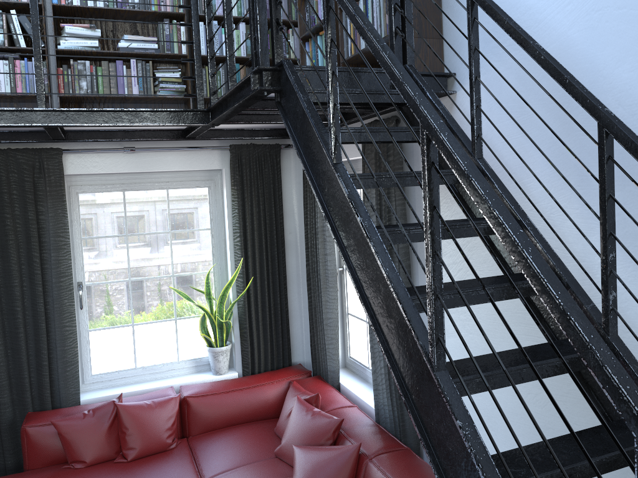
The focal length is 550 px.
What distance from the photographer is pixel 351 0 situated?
1.63 m

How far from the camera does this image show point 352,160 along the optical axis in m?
3.96

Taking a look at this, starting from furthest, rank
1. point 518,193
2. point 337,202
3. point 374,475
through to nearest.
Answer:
1. point 374,475
2. point 518,193
3. point 337,202

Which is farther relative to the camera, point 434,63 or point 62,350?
point 62,350

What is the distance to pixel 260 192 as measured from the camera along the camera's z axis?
426 centimetres

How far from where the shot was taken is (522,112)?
2.18m

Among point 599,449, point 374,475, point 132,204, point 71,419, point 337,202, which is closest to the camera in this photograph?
point 599,449

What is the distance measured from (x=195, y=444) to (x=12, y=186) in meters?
2.11

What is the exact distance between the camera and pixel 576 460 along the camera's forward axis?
1.28m

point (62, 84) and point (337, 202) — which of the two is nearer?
point (337, 202)

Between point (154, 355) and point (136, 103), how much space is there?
1.92m

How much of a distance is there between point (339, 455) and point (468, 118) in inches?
73.5

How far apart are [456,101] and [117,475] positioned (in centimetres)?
286

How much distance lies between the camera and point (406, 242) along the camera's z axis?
1721mm

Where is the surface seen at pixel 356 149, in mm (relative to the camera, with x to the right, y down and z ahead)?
(245, -441, 3588)

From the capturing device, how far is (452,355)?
8.97ft

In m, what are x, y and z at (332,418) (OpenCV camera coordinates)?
(0.08, 1.18, 3.23)

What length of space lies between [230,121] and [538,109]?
184 centimetres

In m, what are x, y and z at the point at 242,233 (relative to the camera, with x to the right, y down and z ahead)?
(-0.59, 0.12, 4.22)

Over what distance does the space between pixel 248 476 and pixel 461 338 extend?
2400 mm

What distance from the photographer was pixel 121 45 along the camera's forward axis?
3.73 meters

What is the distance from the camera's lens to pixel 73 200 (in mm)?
3995

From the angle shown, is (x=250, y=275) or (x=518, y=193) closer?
(x=518, y=193)
